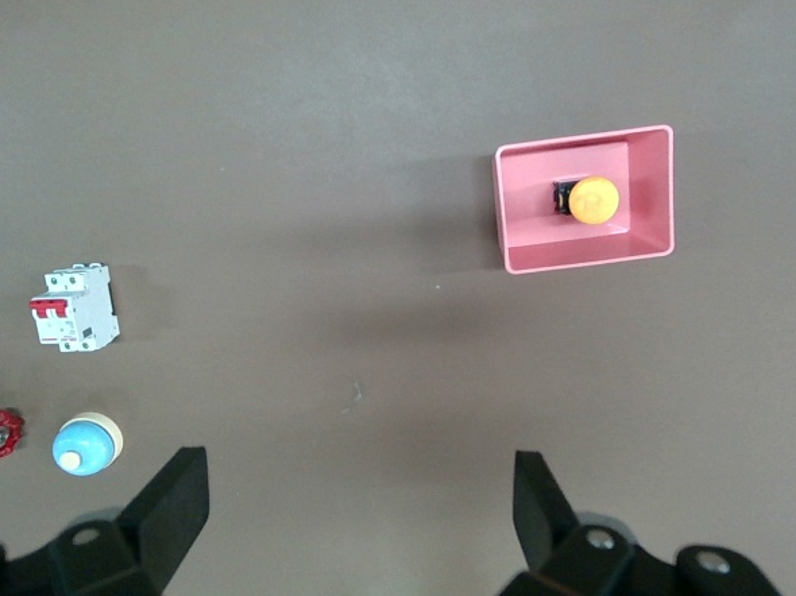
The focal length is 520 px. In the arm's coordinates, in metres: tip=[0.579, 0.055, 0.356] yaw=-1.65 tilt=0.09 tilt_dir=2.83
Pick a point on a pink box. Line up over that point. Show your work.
Pink box: at (538, 239)
Spot straight below the gripper: (392, 261)
Offset right in the picture ≈ 0.144 m
Offset up in the picture ≈ 0.020 m
Picture right, in the arm's axes = (cos(yaw), sin(yaw)) = (cos(-1.65), sin(-1.65)) = (-0.079, -0.997)
Picture up, in the arm's axes = (-sin(yaw), cos(yaw)) = (0.997, -0.079)
Move = offset right * picture right + offset up * picture up = 0.144 * (-0.079, -0.997) + 0.020 * (0.997, -0.079) = (0.009, -0.145) m
Goal = tip + move = (0.579, 0.055) + (0.009, -0.145) = (0.588, -0.090) m
Length of the move = sqrt(0.009^2 + (-0.145)^2) = 0.145 m
Lined up already (within 0.02 m)? 0.145 >= 0.02, so no
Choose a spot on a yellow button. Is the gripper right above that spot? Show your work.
Yellow button: at (592, 201)
Spot straight below the gripper: (392, 261)
Offset right in the picture ≈ 0.165 m
Offset up in the picture ≈ 0.062 m
Picture right, in the arm's axes = (cos(yaw), sin(yaw)) = (cos(-1.65), sin(-1.65)) = (-0.079, -0.997)
Picture up, in the arm's axes = (-sin(yaw), cos(yaw)) = (0.997, -0.079)
Move = offset right * picture right + offset up * picture up = 0.165 * (-0.079, -0.997) + 0.062 * (0.997, -0.079) = (0.049, -0.169) m
Goal = tip + move = (0.579, 0.055) + (0.049, -0.169) = (0.628, -0.114) m
Length of the move = sqrt(0.049^2 + (-0.169)^2) = 0.176 m
Lined up (within 0.02 m)? 0.176 >= 0.02, so no
